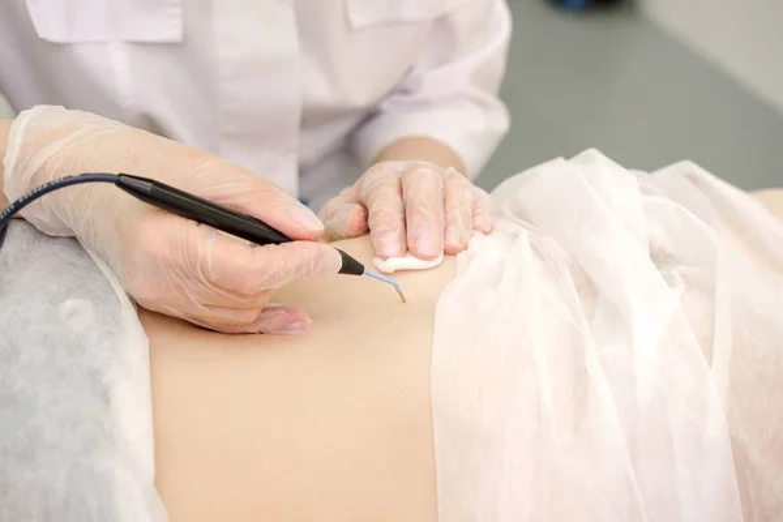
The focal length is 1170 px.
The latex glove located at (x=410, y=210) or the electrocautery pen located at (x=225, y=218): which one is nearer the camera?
Pretty sure it's the electrocautery pen.
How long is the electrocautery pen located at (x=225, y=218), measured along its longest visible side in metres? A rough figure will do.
It comes to about 0.16 metres.
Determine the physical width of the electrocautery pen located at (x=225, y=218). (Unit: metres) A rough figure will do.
Probably around 0.01 metres.
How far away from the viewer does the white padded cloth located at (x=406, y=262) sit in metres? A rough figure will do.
About 0.69 metres from the camera.
